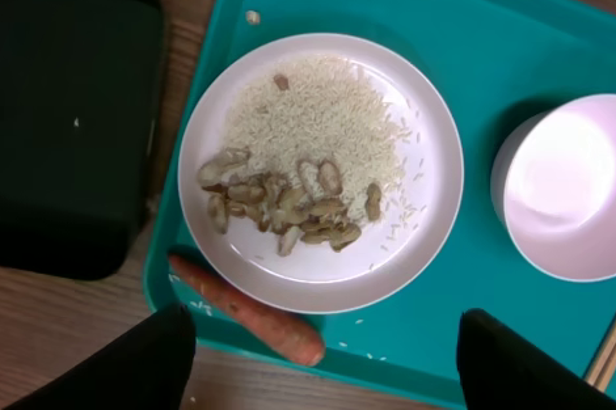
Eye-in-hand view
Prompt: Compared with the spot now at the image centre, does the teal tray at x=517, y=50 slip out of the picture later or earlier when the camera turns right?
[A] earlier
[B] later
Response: B

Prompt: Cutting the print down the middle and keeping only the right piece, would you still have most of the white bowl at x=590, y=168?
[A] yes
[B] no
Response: A

